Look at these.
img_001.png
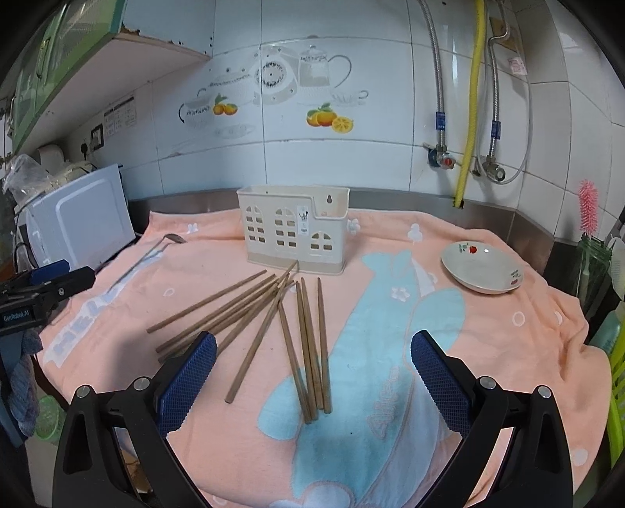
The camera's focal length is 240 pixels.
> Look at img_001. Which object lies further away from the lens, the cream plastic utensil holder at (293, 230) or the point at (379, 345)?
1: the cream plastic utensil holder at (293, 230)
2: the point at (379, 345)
1
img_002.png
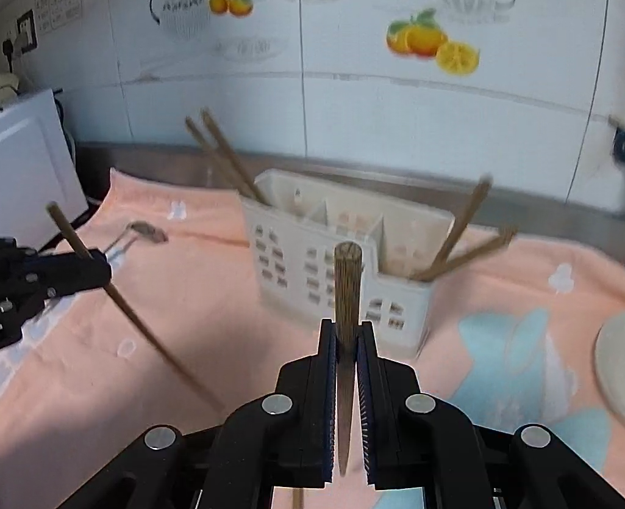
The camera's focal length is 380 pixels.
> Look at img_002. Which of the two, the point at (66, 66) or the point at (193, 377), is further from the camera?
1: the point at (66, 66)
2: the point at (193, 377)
1
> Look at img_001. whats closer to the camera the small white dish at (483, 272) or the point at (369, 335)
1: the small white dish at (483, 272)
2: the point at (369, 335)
2
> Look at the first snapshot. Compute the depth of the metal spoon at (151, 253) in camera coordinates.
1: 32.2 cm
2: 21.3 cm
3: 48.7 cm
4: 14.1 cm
3
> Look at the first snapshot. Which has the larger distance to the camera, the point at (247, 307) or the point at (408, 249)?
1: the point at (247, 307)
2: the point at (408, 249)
2
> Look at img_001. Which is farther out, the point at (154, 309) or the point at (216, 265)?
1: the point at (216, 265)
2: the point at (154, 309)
1
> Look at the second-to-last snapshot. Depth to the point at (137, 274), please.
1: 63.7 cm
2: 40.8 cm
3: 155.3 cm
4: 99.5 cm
2
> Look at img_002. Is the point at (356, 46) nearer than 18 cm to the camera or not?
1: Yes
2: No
2
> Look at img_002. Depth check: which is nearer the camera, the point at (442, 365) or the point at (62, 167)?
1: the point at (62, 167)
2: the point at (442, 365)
2
